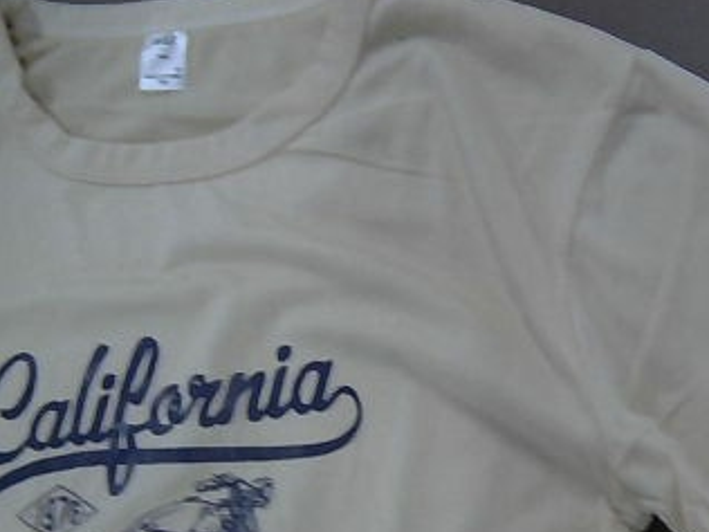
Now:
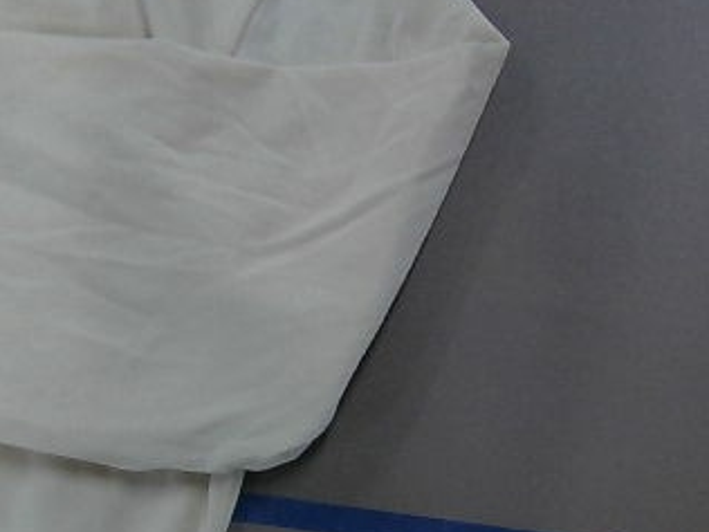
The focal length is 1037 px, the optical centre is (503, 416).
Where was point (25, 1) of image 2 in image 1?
[387, 219]
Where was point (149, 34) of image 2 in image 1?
[492, 227]
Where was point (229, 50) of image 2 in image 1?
[564, 227]
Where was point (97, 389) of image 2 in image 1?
out of view
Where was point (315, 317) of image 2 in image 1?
[677, 455]
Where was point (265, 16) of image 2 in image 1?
[591, 192]
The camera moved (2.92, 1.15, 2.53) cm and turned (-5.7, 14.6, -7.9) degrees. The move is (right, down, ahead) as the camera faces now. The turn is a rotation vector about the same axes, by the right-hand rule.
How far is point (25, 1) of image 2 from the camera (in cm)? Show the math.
Same point in image 1: (387, 219)
Lens distortion: small
Without the rotation = (387, 219) rotated by (5.7, -14.6, 7.9) degrees = (138, 59)
Disparity in x = 138 - 25 = 113 px
Pixels from centre = 138 - 503 = -365 px
Depth = (focal length · move right - pixels from centre · move ahead) / disparity = (1037 · 2.92 - (-365) · 2.53) / 113 = (3028.04 - (-923.45)) / 113 = 3951.49 / 113 = 35.0 cm
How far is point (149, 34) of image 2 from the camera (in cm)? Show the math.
Same point in image 1: (492, 227)
Lens distortion: small
Without the rotation = (492, 227) rotated by (5.7, -14.6, 7.9) degrees = (254, 91)
Disparity in x = 254 - 149 = 105 px
Pixels from centre = 254 - 503 = -249 px
Depth = (focal length · move right - pixels from centre · move ahead) / disparity = (1037 · 2.92 - (-249) · 2.53) / 105 = (3028.04 - (-629.97)) / 105 = 3658.01 / 105 = 34.8 cm
